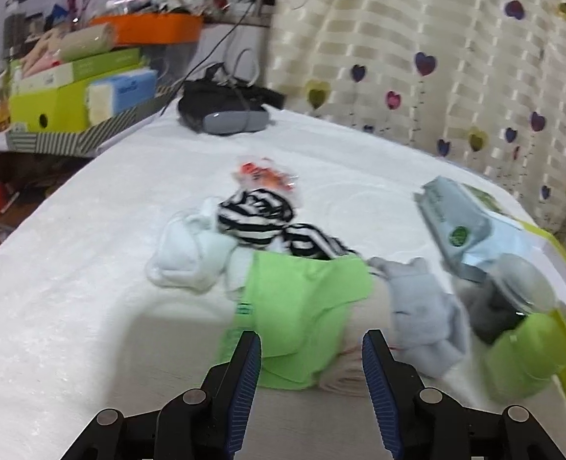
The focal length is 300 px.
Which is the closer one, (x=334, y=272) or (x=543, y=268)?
(x=334, y=272)

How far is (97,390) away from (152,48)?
739 mm

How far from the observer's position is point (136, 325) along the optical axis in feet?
0.558

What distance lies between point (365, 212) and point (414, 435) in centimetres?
28.7

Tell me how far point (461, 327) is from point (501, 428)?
0.132 m

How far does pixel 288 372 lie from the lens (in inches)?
5.96

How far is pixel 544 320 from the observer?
148mm

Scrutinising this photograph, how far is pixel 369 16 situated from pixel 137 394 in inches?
30.73

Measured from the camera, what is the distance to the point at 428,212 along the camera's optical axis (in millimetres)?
344

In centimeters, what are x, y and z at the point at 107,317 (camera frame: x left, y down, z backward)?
(11.7, 5.4, -16.9)

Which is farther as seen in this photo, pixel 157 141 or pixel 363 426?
pixel 157 141

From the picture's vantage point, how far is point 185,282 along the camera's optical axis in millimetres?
177

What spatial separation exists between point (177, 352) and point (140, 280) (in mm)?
66

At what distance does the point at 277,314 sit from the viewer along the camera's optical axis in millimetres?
172

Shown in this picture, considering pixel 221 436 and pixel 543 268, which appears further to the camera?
pixel 543 268

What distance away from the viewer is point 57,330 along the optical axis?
15.0 cm

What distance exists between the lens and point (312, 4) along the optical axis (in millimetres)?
518

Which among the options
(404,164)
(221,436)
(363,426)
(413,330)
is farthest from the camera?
(404,164)

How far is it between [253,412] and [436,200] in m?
0.307

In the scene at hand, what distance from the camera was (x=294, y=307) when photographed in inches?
6.77

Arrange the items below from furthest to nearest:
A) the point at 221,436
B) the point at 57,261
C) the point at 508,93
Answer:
the point at 508,93
the point at 57,261
the point at 221,436

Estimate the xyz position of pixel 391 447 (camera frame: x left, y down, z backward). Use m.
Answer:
(-0.028, 0.057, -0.061)

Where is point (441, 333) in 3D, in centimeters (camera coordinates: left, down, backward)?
(-10.2, 6.6, -16.7)
